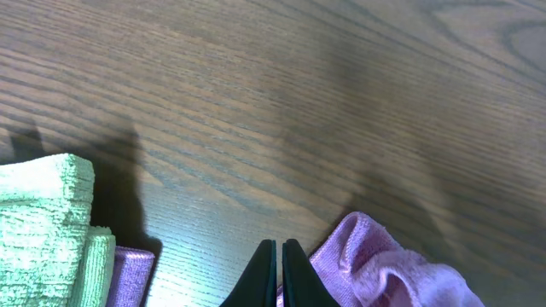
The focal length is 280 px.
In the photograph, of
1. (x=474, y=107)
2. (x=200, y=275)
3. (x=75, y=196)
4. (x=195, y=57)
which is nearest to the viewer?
(x=75, y=196)

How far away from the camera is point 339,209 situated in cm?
25.1

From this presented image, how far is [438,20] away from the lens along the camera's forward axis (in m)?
0.288

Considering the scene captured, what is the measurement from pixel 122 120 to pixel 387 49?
0.262 meters

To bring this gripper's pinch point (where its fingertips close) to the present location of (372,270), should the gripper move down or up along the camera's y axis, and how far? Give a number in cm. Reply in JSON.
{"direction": "down", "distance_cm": 4.6}

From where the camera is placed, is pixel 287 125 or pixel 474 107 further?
pixel 474 107

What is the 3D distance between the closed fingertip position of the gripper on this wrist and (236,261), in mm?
155

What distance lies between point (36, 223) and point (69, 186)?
0.026 metres

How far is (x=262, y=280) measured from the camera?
0.066m

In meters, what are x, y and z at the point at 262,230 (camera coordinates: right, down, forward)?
(-0.011, 0.067, 0.241)

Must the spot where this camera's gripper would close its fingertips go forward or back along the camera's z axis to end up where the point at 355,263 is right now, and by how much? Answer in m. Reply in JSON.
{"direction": "forward", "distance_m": 0.103}

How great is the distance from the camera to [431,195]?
26.1cm

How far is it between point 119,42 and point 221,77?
3.86 inches

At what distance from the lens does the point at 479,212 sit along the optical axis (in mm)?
263

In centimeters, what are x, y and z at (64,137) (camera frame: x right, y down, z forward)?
(-18.1, -1.4, 23.6)

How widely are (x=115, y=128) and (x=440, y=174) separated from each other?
303mm

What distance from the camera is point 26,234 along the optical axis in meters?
0.158

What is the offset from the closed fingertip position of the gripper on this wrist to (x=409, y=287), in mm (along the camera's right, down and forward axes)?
(94, 59, 95)

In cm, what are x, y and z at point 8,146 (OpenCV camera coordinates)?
(-22.4, -0.6, 23.0)

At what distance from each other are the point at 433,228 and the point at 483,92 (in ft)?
0.494

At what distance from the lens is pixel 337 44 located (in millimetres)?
273

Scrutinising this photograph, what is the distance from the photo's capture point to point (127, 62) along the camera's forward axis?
25.0cm

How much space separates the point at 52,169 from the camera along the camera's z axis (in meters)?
0.173

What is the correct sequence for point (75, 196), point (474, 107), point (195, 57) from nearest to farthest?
1. point (75, 196)
2. point (195, 57)
3. point (474, 107)

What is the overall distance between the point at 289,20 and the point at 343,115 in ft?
0.356

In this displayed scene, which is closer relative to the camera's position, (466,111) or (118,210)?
(118,210)
